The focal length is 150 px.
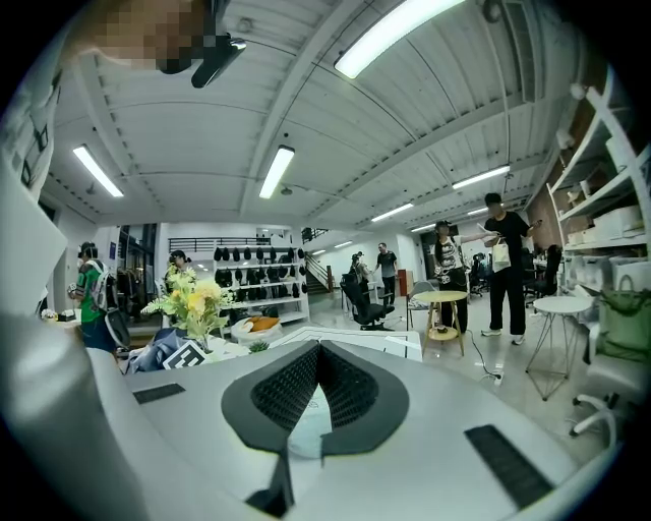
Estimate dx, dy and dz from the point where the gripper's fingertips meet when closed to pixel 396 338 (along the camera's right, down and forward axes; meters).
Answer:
(0.321, 0.254, 0.463)

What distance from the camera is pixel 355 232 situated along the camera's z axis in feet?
16.755

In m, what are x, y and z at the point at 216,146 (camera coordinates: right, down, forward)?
(-1.408, -1.600, 1.506)

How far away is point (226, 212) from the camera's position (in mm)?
3312

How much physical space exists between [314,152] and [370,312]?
250.4 centimetres

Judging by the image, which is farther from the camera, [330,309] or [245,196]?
[330,309]

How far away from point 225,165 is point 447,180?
4.442m

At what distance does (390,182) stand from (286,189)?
221.0 cm

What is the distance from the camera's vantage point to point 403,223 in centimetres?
493.0

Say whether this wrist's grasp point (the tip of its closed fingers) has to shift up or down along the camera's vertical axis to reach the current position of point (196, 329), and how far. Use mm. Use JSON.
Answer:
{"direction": "down", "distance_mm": 100}

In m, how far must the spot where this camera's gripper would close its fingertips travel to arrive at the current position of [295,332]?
0.773

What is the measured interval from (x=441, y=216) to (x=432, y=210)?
550 millimetres

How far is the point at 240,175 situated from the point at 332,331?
9.172 feet

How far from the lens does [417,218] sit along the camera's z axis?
481.1 cm

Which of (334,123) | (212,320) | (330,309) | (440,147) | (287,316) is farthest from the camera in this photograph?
(330,309)

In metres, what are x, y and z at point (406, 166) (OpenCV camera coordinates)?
(1.585, -1.841, 2.352)

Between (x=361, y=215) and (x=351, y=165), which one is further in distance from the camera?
(x=361, y=215)

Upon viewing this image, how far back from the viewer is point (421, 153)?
176.0 centimetres

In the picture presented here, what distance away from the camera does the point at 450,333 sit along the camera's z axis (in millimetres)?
1326

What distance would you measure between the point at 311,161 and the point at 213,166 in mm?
1577

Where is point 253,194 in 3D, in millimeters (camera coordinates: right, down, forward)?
(-1411, -1474, 2899)

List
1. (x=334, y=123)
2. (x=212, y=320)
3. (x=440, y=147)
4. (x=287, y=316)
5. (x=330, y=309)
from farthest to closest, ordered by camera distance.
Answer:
(x=330, y=309), (x=287, y=316), (x=440, y=147), (x=334, y=123), (x=212, y=320)

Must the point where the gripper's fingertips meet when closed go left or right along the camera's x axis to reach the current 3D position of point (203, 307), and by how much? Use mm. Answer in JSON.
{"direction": "left", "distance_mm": 288}

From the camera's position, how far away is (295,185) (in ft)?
8.817

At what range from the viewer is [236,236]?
20.636ft

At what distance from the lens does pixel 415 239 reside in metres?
4.995

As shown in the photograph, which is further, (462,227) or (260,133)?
(462,227)
